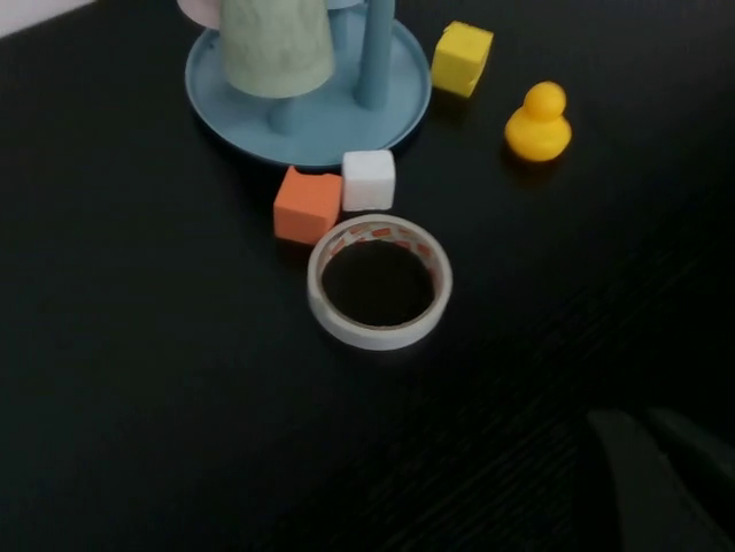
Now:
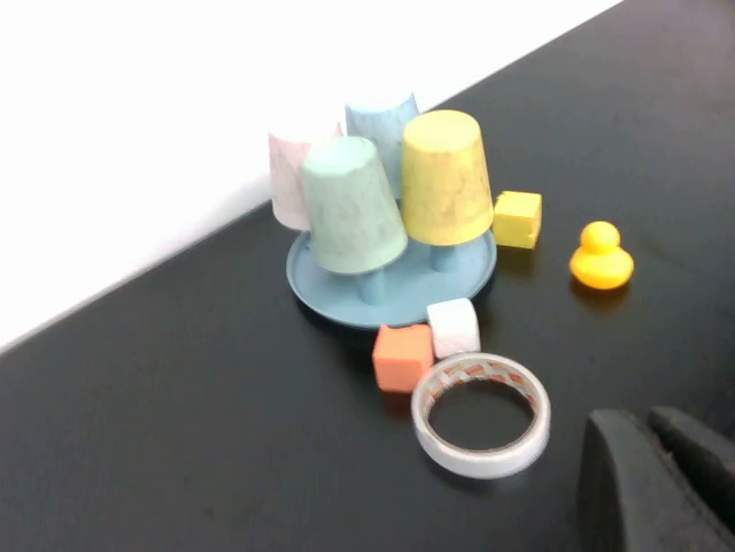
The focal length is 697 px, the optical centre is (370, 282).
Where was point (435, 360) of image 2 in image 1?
[342, 215]
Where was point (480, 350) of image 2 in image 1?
[392, 210]
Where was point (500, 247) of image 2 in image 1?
[435, 91]
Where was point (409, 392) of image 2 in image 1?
[308, 247]
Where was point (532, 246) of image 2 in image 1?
[469, 95]
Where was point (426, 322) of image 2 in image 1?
[339, 171]
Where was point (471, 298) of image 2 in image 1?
[392, 148]
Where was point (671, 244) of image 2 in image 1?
[613, 120]
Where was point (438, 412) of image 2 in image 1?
[334, 272]
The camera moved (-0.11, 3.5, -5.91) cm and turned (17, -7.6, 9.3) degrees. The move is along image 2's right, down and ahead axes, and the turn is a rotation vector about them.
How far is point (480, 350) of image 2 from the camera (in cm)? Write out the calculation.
Match in image 1: (392, 210)
Lens distortion: small
Corrected for the turn = (392, 210) rotated by (-17, 7.6, -9.3) degrees = (492, 408)
Shift in y = 408 − 350 = 58 px
Pixels from centre = 408 − 282 = 126 px
Depth = (focal length × move down − pixels from centre × move ahead) / shift = (697 × 3.5 − 126 × (-5.91)) / 58 = (2439.5 − (-744.66)) / 58 = 3184.16 / 58 = 54.9 cm
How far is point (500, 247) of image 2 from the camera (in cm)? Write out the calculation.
Match in image 1: (435, 91)
Lens distortion: small
Corrected for the turn = (435, 91) rotated by (-17, 7.6, -9.3) degrees = (511, 285)
Shift in y = 285 − 247 = 38 px
Pixels from centre = 285 − 282 = 3 px
Depth = (focal length × move down − pixels from centre × move ahead) / shift = (697 × 3.5 − 3 × (-5.91)) / 38 = (2439.5 − (-17.73)) / 38 = 2457.23 / 38 = 64.7 cm
